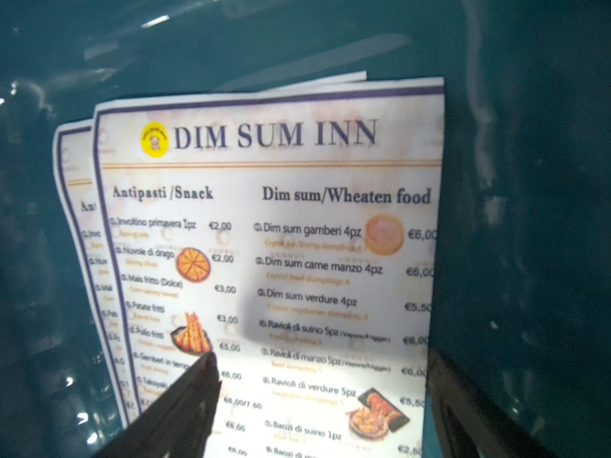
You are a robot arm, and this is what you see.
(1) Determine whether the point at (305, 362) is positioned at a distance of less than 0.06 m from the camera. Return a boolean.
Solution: False
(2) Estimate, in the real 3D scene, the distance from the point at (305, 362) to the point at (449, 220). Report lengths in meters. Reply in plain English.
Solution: A string stretched from the point at (305, 362) to the point at (449, 220) would measure 0.077 m.
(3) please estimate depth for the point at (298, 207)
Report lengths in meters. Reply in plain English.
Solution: The point at (298, 207) has a depth from the camera of 0.095 m.
